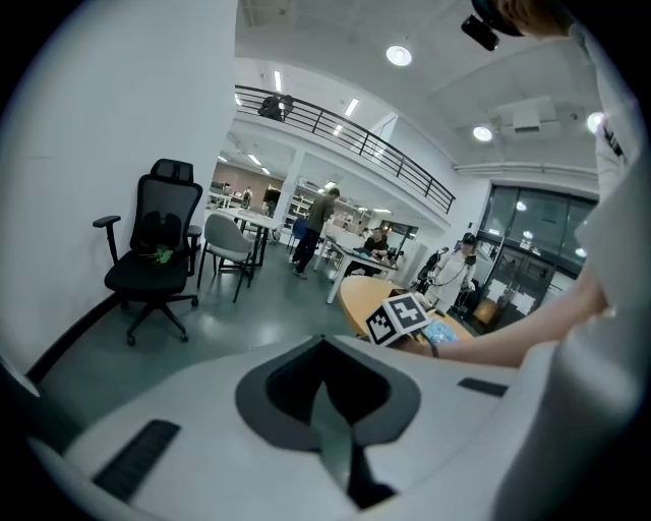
Q: distance between the spot at pixel (239,268) and the spot at pixel (347,240)? Use metres.
Answer:
1.53
Find the depth of the spot at pixel (358,267). Use metres.
Answer:
3.29
Range to the spot at pixel (347,240)? Use metres.
Answer:
2.10
The spot at pixel (304,288) is how far from the camera? Use metres.
Answer:
2.23
